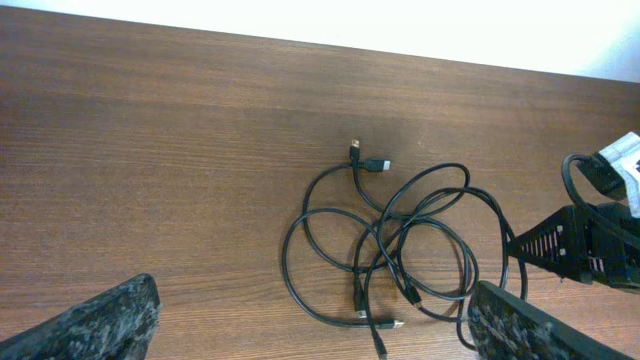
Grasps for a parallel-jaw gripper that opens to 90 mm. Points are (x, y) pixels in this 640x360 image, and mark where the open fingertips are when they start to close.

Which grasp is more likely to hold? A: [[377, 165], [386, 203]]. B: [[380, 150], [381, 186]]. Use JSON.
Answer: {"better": "B", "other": "finger_hits_object"}

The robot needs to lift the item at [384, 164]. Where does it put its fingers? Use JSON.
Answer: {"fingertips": [[375, 155], [375, 179]]}

